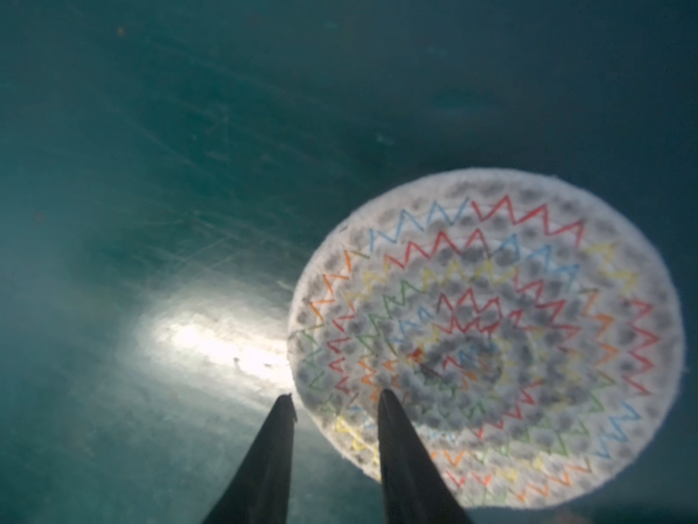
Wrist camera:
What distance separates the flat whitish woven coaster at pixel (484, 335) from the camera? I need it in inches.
Looks like 3.5in.
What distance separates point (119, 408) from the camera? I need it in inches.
Looks like 4.6in.
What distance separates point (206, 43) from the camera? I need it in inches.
Looks like 2.9in.
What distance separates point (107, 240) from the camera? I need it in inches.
Looks like 3.8in.
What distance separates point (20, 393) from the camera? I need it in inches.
Looks like 4.7in.
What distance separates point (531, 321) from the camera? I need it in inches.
Looks like 3.4in.
